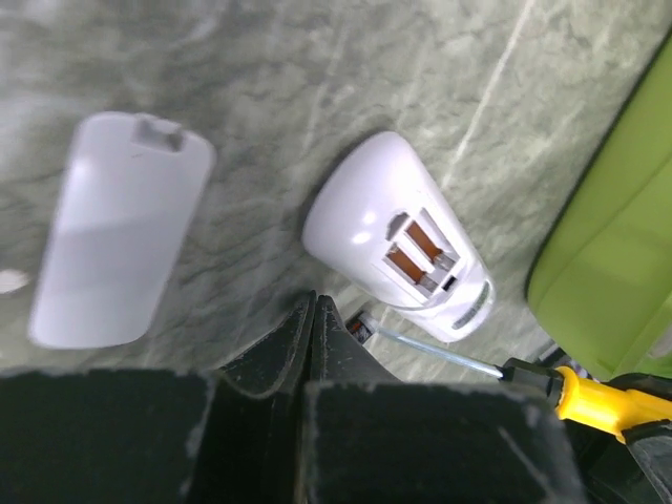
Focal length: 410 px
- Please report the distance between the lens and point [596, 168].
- 24.5 cm
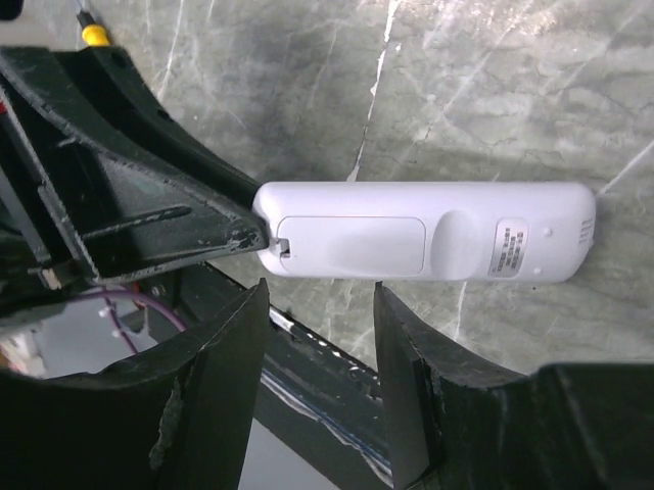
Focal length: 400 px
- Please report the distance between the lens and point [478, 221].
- 15.1 cm
